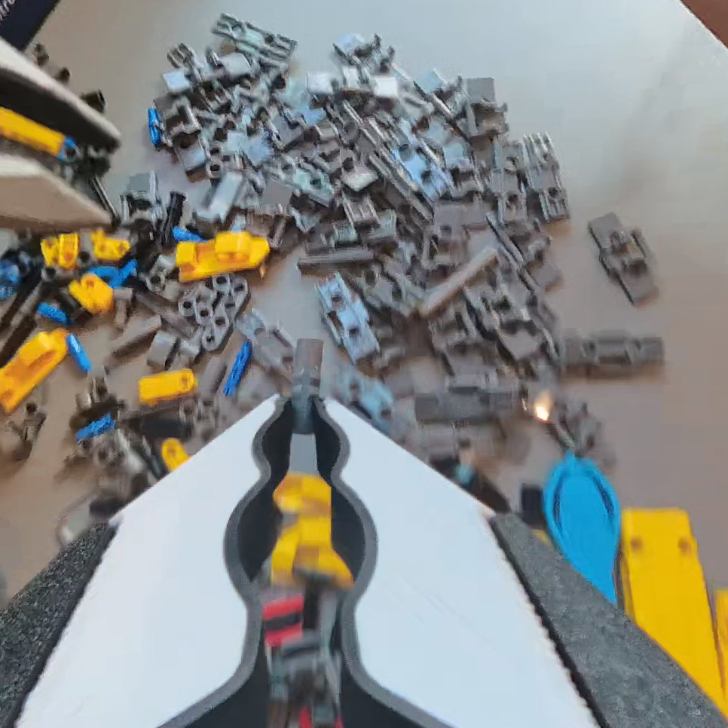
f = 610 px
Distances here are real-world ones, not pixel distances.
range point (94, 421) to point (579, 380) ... 19.2 cm
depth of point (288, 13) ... 30.4 cm
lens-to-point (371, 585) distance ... 8.1 cm
